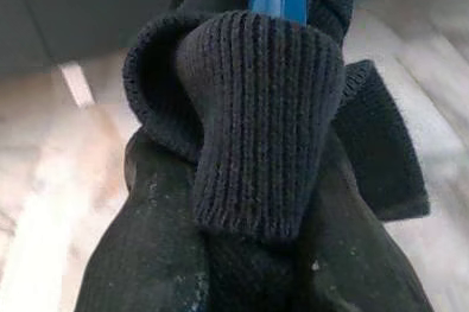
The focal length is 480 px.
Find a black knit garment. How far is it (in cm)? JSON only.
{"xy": [259, 75], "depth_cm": 6.0}
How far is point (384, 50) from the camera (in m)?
1.026
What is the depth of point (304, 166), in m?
0.061
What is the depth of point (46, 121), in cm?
98.7
